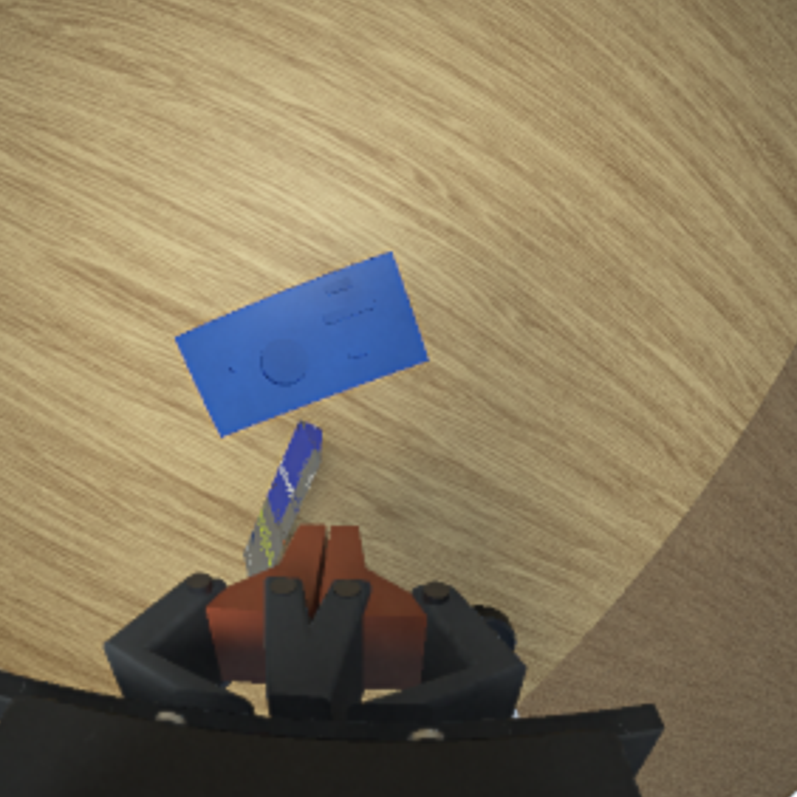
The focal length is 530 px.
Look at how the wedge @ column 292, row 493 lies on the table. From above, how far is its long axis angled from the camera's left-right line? 64 degrees.
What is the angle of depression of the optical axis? 71 degrees.
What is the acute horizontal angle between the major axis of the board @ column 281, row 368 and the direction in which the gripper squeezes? 21 degrees.
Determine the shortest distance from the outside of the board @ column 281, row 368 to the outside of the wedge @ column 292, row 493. 0.011 meters.
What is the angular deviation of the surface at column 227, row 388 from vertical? 90 degrees.
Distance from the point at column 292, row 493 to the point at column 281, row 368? 0.089 meters.
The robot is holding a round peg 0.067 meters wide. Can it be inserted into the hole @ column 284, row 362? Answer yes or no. No.
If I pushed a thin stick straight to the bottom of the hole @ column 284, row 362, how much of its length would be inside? 0.006 meters.
